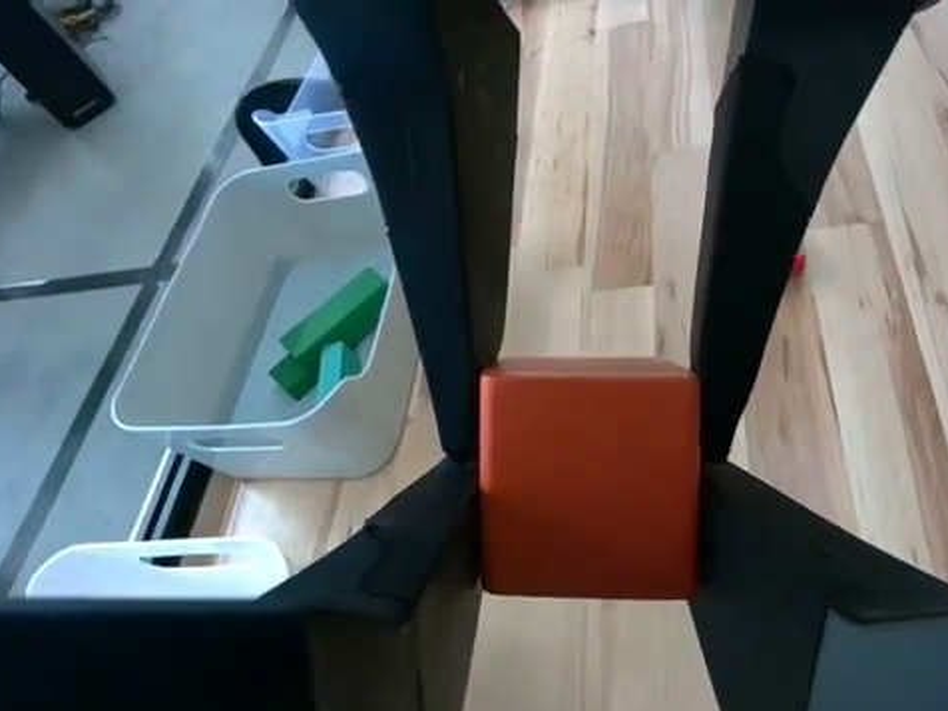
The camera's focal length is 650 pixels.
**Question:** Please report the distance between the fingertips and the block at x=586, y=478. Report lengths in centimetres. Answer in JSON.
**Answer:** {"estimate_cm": 2.0}

